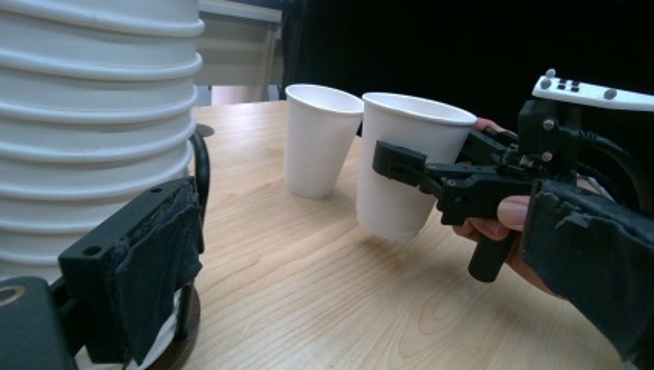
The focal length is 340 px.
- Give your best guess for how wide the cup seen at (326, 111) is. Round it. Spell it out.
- Seven centimetres.
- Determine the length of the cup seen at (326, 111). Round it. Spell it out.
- Thirteen centimetres.
